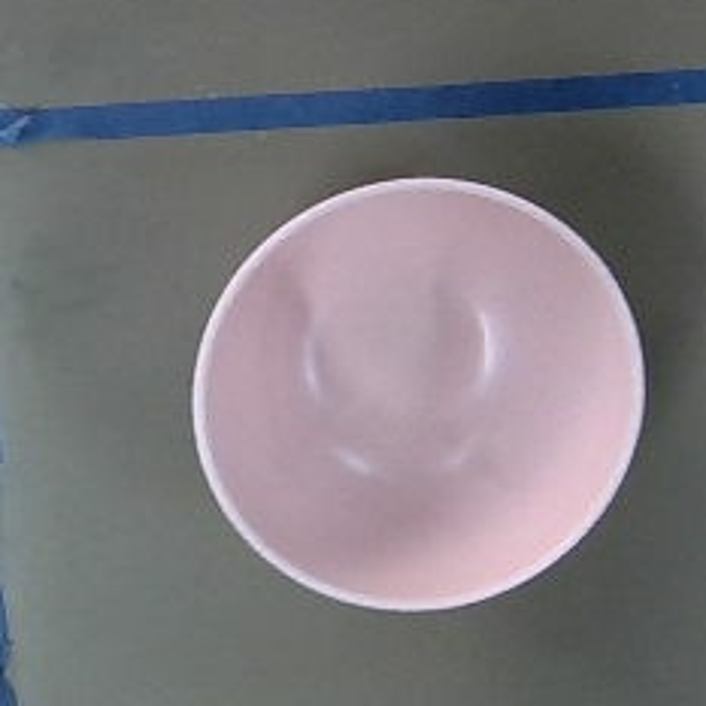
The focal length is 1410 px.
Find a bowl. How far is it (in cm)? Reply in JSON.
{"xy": [416, 395], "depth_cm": 42.0}
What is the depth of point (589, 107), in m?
0.407
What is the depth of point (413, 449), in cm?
42.1
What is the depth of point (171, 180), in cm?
40.8
